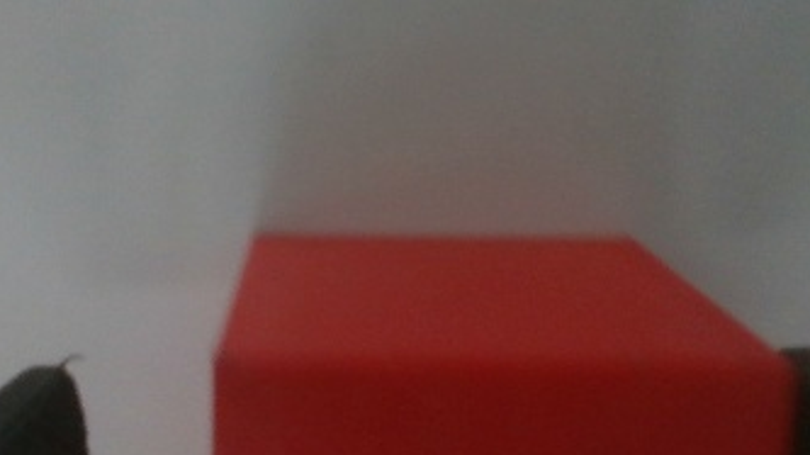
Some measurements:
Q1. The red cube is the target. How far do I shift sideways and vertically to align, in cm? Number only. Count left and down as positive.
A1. (-0.5, -1.0)

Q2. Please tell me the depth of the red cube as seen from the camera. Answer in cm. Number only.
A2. 10.4

